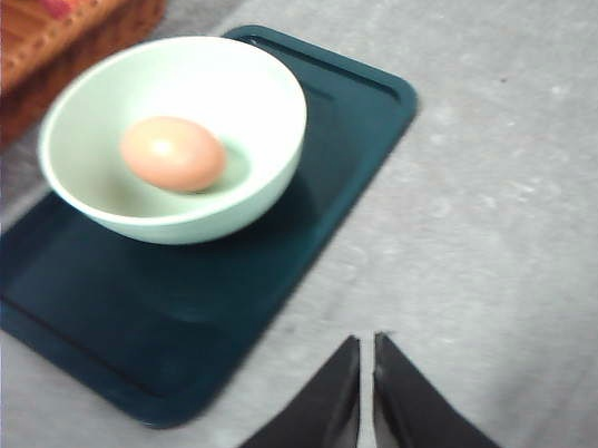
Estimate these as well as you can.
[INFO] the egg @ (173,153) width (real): 0.040 metres
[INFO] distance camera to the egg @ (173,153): 0.272 metres
